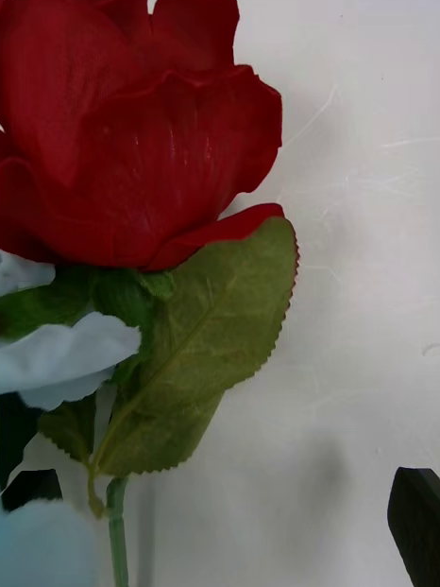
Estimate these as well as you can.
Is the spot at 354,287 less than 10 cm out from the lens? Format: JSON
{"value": false}
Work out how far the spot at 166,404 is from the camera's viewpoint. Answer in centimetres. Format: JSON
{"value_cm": 10.2}
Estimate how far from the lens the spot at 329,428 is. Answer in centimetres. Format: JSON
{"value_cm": 13.6}
